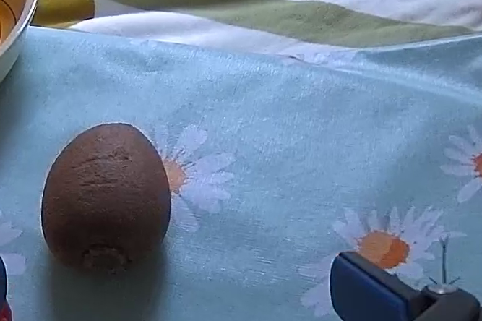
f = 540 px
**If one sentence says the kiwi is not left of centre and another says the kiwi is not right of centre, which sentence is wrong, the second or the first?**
the first

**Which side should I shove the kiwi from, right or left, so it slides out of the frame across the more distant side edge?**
left

